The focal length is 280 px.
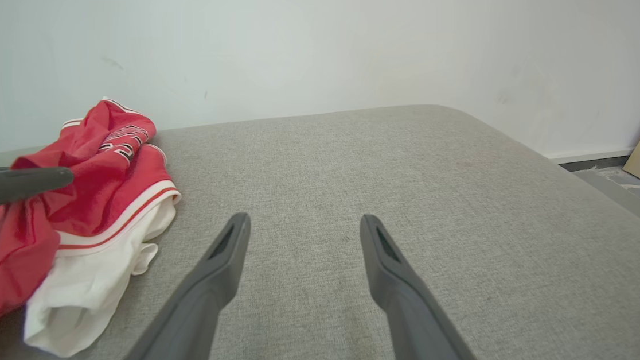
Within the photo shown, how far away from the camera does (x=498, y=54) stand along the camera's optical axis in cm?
66.6

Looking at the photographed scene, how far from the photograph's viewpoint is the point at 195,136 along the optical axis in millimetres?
372

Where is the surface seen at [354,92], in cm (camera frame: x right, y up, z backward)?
(7.7, 20.0, -65.0)

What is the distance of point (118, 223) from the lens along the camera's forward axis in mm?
182

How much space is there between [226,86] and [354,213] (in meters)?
0.48

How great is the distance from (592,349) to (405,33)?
0.60 meters

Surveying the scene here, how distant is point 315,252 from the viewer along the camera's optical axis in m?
0.20

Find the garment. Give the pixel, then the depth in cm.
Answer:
(102, 165), 19.6 cm

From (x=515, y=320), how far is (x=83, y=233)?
0.27m

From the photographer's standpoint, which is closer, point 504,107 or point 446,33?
point 446,33

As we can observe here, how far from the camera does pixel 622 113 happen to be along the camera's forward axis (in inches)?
33.05

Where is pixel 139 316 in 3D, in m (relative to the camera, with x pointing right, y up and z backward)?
(-0.108, -0.081, -0.162)

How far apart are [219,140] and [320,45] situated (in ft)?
1.14

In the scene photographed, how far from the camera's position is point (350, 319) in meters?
0.17

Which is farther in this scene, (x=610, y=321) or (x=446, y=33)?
(x=446, y=33)

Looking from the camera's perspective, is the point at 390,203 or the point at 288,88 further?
the point at 288,88

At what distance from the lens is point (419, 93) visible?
68.2cm

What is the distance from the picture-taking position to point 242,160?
30.3 centimetres
